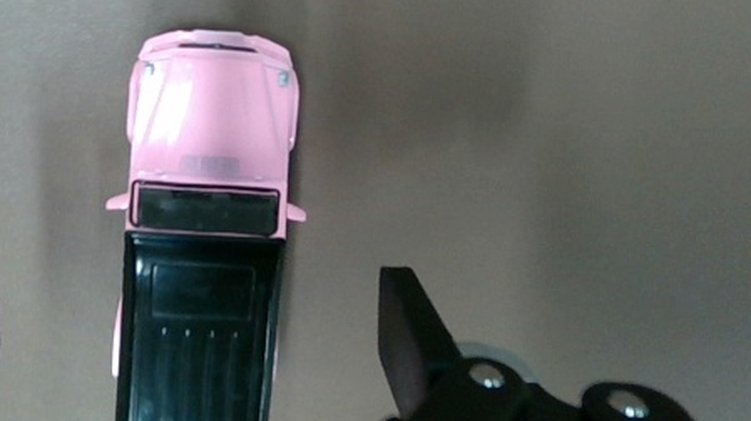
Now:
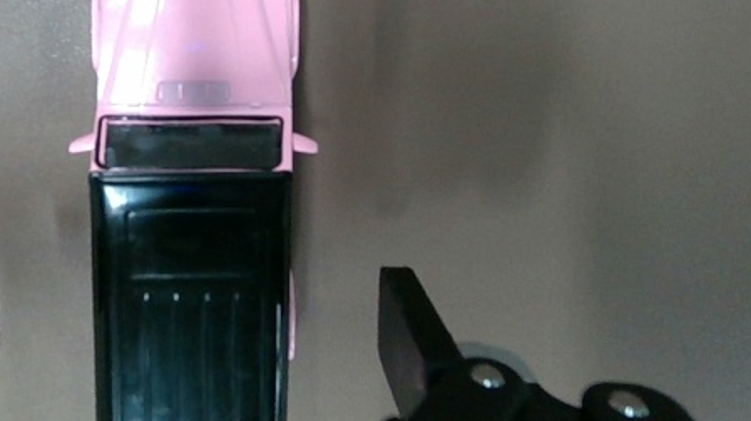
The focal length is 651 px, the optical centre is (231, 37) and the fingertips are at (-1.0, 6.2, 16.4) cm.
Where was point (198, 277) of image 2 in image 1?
[206, 318]
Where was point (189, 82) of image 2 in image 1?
[207, 157]
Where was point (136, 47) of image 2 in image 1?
[165, 126]
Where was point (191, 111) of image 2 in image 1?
[207, 180]
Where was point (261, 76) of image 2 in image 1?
[264, 155]
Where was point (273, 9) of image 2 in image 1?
[278, 102]
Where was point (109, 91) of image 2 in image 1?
[140, 159]
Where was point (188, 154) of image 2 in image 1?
[202, 218]
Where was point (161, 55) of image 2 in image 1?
[185, 134]
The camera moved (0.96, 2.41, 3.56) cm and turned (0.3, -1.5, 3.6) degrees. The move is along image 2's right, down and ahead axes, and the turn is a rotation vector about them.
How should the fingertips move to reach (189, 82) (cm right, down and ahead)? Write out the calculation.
Same point in image 1: (207, 157)
Lens distortion: small
Without the rotation = (207, 157) rotated by (-0.3, 1.5, -3.6) degrees = (232, 161)
Parallax in y = 161 - 82 = 79 px
Pixels from centre = 161 - 37 = 124 px
Depth = (focal length * move down - pixels from centre * move ahead) / parallax = (651 * 2.41 - 124 * 3.56) / 79 = (1568.91 - 441.44) / 79 = 1127.47 / 79 = 14.3 cm
Right of the camera = (x - centre x) * depth / focal length = (189 - 231) * 14.3 / 651 = -0.9 cm
Down from the camera = (y - centre y) * depth / focal length = (82 - 37) * 14.3 / 651 = 1.0 cm
From the fingertips = (right, down, depth) - fingertips = (-0.9, 1.0, 14.3) - (-1.0, 6.2, 16.4) = (0.1, -5.2, -2.1) cm
If I closed now, would that point be between the fingertips? no
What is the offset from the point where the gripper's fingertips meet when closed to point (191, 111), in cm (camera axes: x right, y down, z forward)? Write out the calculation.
Same point in image 1: (207, 180)
Lens distortion: small
Without the rotation = (207, 180) rotated by (-0.3, 1.5, -3.6) degrees = (233, 184)
Parallax in y = 184 - 111 = 73 px
Pixels from centre = 184 - 37 = 147 px
Depth = (focal length * move down - pixels from centre * move ahead) / parallax = (651 * 2.41 - 147 * 3.56) / 73 = (1568.91 - 523.32) / 73 = 1045.59 / 73 = 14.3 cm
Right of the camera = (x - centre x) * depth / focal length = (191 - 231) * 14.3 / 651 = -0.9 cm
Down from the camera = (y - centre y) * depth / focal length = (111 - 37) * 14.3 / 651 = 1.6 cm
From the fingertips = (right, down, depth) - fingertips = (-0.9, 1.6, 14.3) - (-1.0, 6.2, 16.4) = (0.1, -4.6, -2.1) cm
If I closed now, would that point be between the fingertips? no
